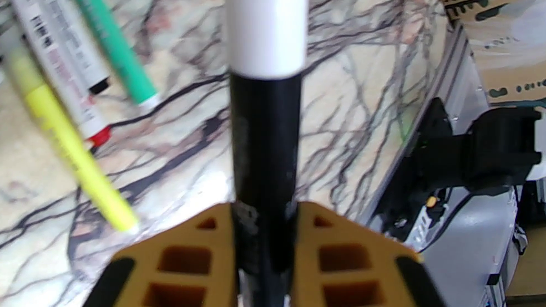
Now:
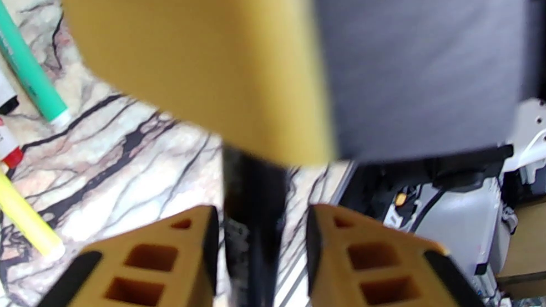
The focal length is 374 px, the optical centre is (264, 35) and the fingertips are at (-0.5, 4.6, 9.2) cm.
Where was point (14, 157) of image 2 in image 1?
[101, 136]
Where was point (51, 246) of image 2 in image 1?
[126, 223]
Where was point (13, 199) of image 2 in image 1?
[94, 176]
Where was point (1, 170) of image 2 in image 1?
[85, 148]
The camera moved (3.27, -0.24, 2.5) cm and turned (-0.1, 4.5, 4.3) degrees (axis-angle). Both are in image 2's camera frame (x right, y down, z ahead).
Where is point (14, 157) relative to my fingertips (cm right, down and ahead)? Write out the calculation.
In image 1: (101, 136)
Lens distortion: too large to triangulate
Estimated depth ≈ 15.1 cm
Right of the camera ≈ -13.1 cm
Down from the camera ≈ 6.4 cm
Offset = (right, down, depth) - fingertips = (-13.1, 6.4, 15.1) - (-0.5, 4.6, 9.2) = (-12.6, 1.8, 5.9) cm
If I closed now, would that point be between the fingertips? no
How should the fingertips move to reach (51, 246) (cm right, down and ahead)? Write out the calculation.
In image 1: (126, 223)
Lens distortion: too large to triangulate
Estimated depth ≈ 14.6 cm
Right of the camera ≈ -11.4 cm
Down from the camera ≈ 11.3 cm
Offset = (right, down, depth) - fingertips = (-11.4, 11.3, 14.6) - (-0.5, 4.6, 9.2) = (-10.9, 6.7, 5.4) cm
If I closed now, would that point be between the fingertips? no
